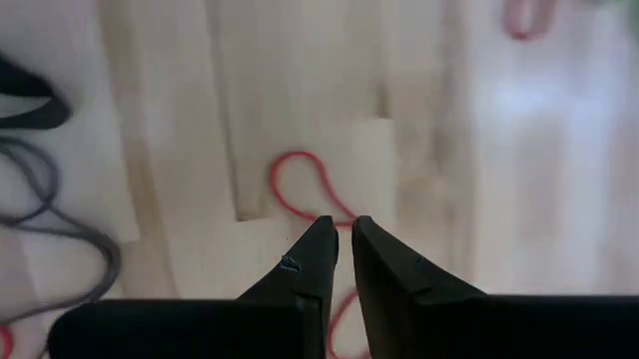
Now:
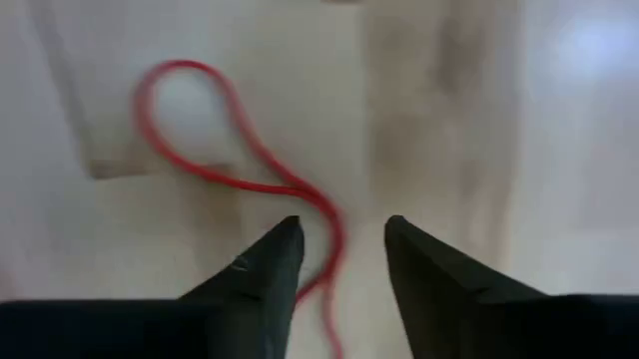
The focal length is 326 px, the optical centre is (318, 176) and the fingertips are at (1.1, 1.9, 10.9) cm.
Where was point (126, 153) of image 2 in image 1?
[257, 205]
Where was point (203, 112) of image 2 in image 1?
[306, 180]
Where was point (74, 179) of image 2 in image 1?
[227, 222]
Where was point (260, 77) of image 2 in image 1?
[338, 159]
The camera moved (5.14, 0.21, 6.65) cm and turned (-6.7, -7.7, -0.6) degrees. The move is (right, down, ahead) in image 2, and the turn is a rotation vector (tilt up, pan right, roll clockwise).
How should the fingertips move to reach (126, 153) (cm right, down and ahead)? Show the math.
Same point in image 1: (257, 205)
Lens distortion: small
With the camera's turn undone = (257, 205) rotated by (6.7, 7.7, 0.6) degrees = (302, 166)
Disparity in x = 302 - 126 = 176 px
Pixels from centre = 302 - 318 = -16 px
Depth = (focal length × move right - pixels from centre × move ahead) / disparity = (326 × 5.14 - (-16) × 6.65) / 176 = (1675.64 - (-106.4)) / 176 = 1782.04 / 176 = 10.1 cm
Right of the camera = (x - centre x) × depth / focal length = (126 - 318) × 10.1 / 326 = -5.9 cm
Down from the camera = (y - centre y) × depth / focal length = (153 - 176) × 10.1 / 326 = -0.7 cm
From the fingertips = (right, down, depth) - fingertips = (-5.9, -0.7, 10.1) - (1.1, 1.9, 10.9) = (-7.0, -2.6, -0.8) cm
Between the fingers? no
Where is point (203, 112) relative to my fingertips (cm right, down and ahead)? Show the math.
Same point in image 1: (306, 180)
Lens distortion: small
With the camera's turn undone = (306, 180) rotated by (6.7, 7.7, 0.6) degrees = (350, 142)
Disparity in x = 350 - 203 = 147 px
Pixels from centre = 350 - 318 = 32 px
Depth = (focal length × move right - pixels from centre × move ahead) / disparity = (326 × 5.14 - 32 × 6.65) / 147 = (1675.64 - 212.8) / 147 = 1462.84 / 147 = 10.0 cm
Right of the camera = (x - centre x) × depth / focal length = (203 - 318) × 10.0 / 326 = -3.5 cm
Down from the camera = (y - centre y) × depth / focal length = (112 - 176) × 10.0 / 326 = -2.0 cm
From the fingertips = (right, down, depth) - fingertips = (-3.5, -2.0, 10.0) - (1.1, 1.9, 10.9) = (-4.6, -3.9, -0.9) cm
Between the fingers? no
